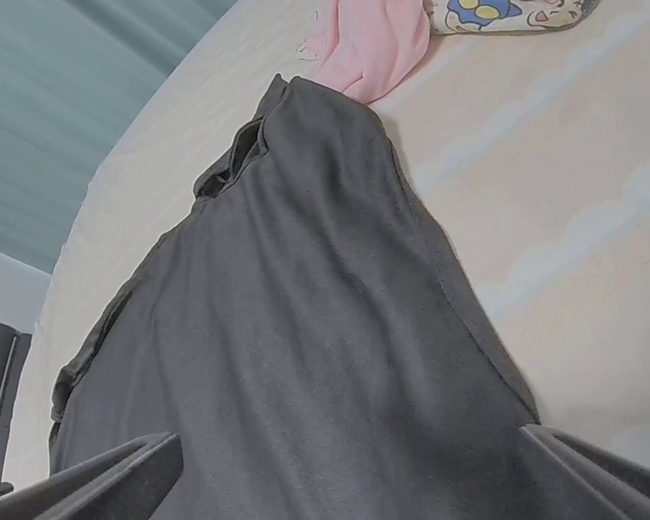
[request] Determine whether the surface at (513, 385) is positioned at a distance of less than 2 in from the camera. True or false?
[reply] False
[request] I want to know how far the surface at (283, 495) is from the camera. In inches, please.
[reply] 6.3 in
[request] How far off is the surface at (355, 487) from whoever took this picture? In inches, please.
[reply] 5.4 in
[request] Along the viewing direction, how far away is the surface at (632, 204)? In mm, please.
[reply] 114 mm
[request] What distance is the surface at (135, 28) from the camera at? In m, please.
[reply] 1.242 m
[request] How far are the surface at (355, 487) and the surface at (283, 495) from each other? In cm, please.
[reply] 4.4 cm
